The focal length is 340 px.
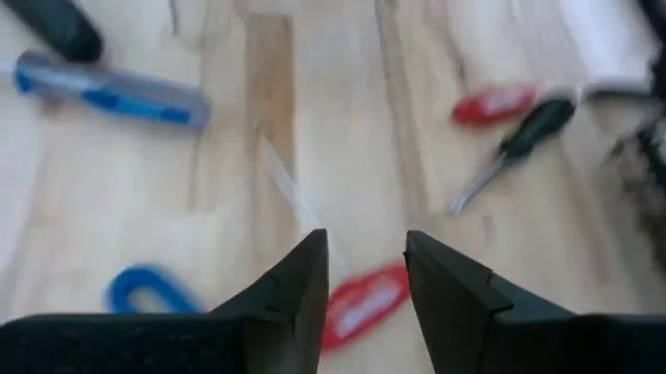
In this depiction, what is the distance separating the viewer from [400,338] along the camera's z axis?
0.597ft

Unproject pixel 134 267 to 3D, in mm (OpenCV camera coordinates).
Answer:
(-102, 39, 166)

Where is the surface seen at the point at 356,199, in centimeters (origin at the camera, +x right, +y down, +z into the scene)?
(1.2, 0.7, 20.9)

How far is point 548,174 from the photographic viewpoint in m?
0.252

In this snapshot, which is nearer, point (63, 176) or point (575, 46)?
point (63, 176)

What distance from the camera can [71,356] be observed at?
0.034m

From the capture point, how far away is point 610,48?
0.336 meters

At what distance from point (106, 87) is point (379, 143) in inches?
6.42

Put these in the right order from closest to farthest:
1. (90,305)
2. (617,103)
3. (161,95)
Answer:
(90,305), (161,95), (617,103)

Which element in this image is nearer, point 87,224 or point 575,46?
point 87,224

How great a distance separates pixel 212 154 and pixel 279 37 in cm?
10.7

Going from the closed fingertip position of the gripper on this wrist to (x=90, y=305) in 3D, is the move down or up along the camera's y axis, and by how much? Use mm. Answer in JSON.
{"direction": "down", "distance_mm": 37}

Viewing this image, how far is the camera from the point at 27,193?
0.169m

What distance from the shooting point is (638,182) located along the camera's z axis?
0.257m

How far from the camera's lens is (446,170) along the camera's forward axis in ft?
0.763

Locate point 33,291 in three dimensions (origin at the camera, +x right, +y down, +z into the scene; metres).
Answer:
(-0.141, 0.048, 0.154)

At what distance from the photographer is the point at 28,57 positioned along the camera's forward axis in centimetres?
18.0

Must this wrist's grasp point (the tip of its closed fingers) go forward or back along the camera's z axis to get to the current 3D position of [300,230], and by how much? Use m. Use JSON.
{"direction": "forward", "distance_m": 0.084}

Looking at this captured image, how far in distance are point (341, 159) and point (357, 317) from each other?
0.316 ft

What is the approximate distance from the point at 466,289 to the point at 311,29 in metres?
0.242

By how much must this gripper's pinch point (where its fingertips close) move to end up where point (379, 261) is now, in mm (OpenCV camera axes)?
(14, 24, 87)

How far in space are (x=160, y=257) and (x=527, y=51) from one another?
0.338 meters

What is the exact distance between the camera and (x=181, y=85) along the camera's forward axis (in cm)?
21.3

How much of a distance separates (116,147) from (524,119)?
10.87 inches

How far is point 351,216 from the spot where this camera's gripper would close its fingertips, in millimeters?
94

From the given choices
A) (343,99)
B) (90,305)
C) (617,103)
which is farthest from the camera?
(617,103)
